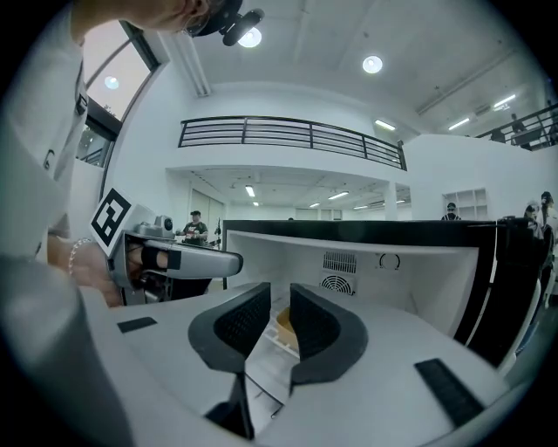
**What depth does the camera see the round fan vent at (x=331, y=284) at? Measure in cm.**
I'd say 31.2 cm.

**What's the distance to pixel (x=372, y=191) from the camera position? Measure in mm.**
4002 mm or so.

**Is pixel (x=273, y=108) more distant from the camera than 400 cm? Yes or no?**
no

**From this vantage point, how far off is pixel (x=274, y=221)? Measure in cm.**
It's 18.9 cm away.

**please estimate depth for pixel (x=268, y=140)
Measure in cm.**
Looks like 271.3 cm.

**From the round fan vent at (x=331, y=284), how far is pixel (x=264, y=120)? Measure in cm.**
It comes to 350.9 cm.

